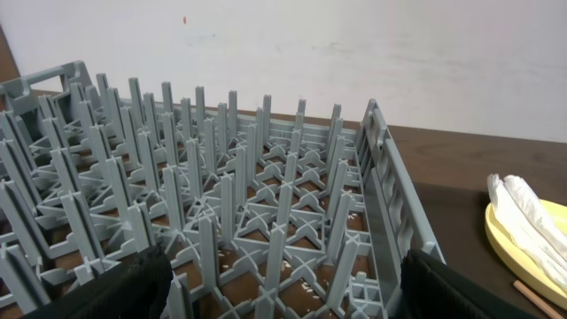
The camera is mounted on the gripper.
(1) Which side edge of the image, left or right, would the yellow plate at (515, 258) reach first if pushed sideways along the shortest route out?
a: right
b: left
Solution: a
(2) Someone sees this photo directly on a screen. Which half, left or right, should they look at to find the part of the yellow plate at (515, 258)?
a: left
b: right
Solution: b
